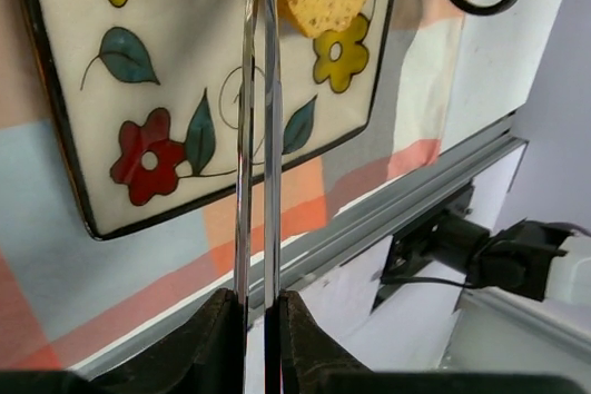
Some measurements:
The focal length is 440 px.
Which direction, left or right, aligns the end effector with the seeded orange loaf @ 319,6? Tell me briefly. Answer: Relative to my fingers, the seeded orange loaf @ 319,6 is on my right.
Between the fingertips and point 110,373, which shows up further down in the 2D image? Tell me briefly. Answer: In the 2D image, point 110,373 appears further down.
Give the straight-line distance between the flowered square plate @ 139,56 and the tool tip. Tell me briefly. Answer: The gap between the jaw tips and the flowered square plate @ 139,56 is about 11.2 cm.
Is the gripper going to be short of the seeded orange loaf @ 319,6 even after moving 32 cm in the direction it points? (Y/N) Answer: N
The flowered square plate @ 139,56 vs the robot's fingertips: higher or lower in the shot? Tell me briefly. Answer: In the shot, the flowered square plate @ 139,56 appears higher than the robot's fingertips.
